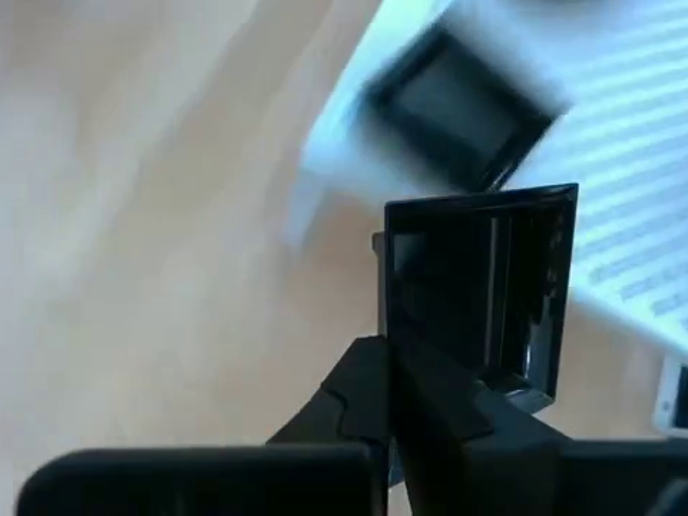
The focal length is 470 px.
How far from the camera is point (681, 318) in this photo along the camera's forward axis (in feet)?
0.665

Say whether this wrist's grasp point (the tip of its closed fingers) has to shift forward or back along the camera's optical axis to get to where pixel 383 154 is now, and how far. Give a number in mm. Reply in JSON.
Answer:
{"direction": "forward", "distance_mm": 74}

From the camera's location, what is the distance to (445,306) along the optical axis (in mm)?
117

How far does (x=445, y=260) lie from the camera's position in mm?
115

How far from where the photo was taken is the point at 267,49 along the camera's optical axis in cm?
33.6

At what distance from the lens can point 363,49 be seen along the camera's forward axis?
7.51 inches

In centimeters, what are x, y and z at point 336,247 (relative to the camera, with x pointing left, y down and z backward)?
(0.6, -0.7, -31.4)

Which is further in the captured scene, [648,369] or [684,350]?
[648,369]

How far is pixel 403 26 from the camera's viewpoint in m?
0.197

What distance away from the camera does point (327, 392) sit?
73mm

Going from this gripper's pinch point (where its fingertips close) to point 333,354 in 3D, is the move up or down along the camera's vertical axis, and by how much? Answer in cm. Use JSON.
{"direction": "down", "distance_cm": 4.2}

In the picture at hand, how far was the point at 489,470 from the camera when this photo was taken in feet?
0.162

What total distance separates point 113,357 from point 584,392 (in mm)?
313

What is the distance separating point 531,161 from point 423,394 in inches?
6.23

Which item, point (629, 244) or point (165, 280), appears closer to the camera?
point (629, 244)

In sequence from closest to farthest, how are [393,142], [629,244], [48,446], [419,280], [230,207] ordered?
[419,280]
[393,142]
[629,244]
[48,446]
[230,207]

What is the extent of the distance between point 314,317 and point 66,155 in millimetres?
185

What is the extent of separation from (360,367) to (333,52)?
1.045 feet

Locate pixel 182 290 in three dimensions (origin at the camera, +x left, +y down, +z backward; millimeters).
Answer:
(99, 20, -283)

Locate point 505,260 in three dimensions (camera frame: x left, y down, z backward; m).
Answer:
(-0.041, 0.001, -0.120)

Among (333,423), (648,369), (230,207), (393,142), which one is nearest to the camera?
(333,423)

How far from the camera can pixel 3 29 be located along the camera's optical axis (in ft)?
0.956

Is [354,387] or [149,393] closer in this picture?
[354,387]

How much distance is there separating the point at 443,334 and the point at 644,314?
0.130m

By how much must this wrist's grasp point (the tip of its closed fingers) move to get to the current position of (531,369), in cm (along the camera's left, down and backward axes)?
(-4.1, 0.9, -1.3)

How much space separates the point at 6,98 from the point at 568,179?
324 millimetres

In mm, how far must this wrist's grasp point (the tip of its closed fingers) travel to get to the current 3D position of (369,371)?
29
